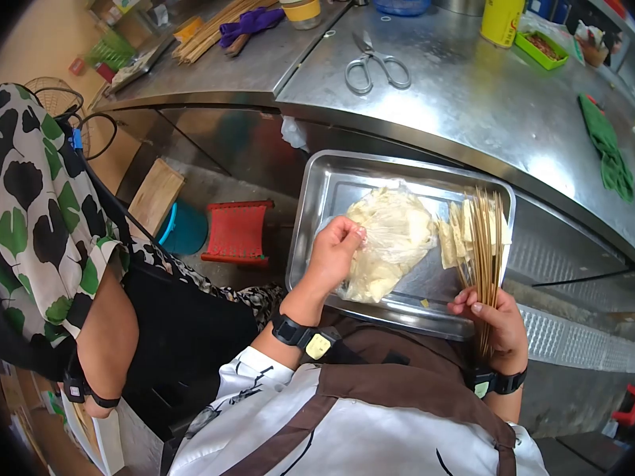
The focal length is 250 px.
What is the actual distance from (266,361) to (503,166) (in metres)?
0.506

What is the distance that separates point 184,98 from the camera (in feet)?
1.639

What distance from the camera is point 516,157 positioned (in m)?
0.263

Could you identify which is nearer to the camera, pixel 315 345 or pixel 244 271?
pixel 315 345

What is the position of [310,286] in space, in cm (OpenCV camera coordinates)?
(-1.0, 6.5, 31.9)

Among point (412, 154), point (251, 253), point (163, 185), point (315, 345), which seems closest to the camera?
point (315, 345)

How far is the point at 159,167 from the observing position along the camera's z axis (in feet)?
3.427

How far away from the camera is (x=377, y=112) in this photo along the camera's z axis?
1.084 ft

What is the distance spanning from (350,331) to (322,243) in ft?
0.535

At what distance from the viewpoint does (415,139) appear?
401mm

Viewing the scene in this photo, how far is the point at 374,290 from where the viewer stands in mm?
391

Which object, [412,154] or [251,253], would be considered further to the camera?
[251,253]

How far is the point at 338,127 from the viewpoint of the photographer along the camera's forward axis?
42.1 centimetres

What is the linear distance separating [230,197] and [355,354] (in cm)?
115.5

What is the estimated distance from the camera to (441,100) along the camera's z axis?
1.028 feet

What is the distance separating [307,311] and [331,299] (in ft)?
0.493

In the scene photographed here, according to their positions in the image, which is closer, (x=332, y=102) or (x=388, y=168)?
(x=332, y=102)

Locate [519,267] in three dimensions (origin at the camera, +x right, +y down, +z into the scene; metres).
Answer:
(1.005, 0.158, 0.904)

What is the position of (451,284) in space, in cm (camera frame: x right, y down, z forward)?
(24.9, 9.0, 40.3)

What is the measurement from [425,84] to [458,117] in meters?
0.087

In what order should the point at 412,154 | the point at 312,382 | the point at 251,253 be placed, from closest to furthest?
the point at 312,382, the point at 412,154, the point at 251,253

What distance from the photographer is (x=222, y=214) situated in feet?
3.060

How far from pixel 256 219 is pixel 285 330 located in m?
0.624
